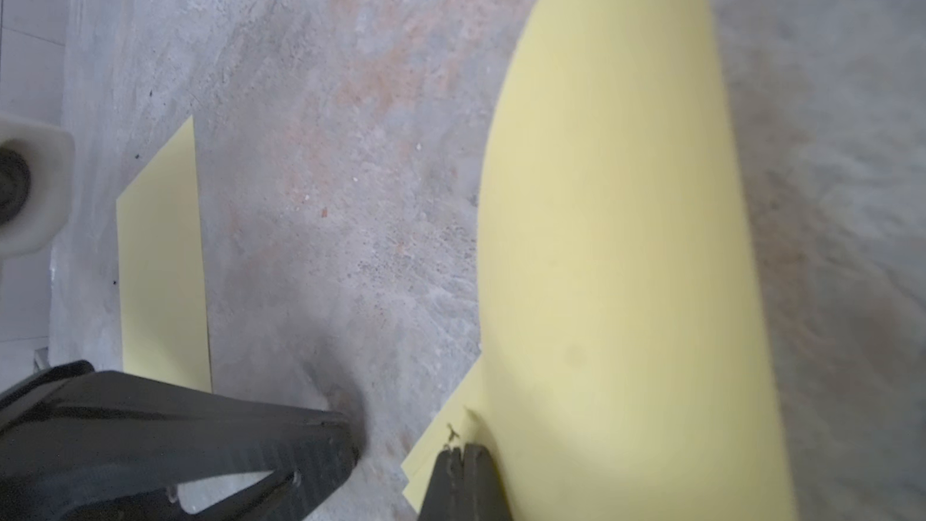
**How far does the hand have to reach forward to get level with the paper at (158, 204)?**
Roughly 6.4 inches

**The paper at (158, 204) right of the gripper?**
Nope

